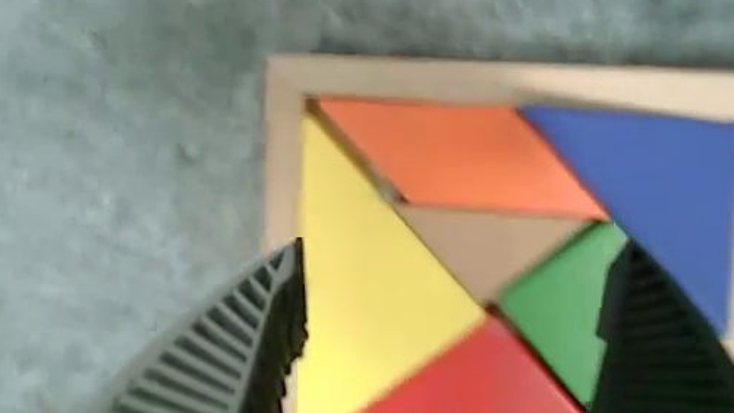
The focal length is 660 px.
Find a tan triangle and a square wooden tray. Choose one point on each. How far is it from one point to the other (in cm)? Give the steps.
Tan triangle: pixel (485, 246), depth ≈ 16.3 cm
Square wooden tray: pixel (514, 81), depth ≈ 15.6 cm
Difference in the image plane ≈ 4.0 cm
Depth difference = 16.3 - 15.6 = 0.7 cm
Total distance = sqrt(difference in the image plane^2 + depth difference^2) = sqrt(4.0^2 + 0.7^2) = 4.1 cm
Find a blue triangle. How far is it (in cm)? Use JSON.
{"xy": [660, 182], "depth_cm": 15.2}
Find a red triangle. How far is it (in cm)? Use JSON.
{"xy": [471, 410], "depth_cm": 17.2}
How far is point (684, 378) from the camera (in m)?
0.09
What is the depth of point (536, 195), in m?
0.16
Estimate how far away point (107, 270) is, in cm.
19.9
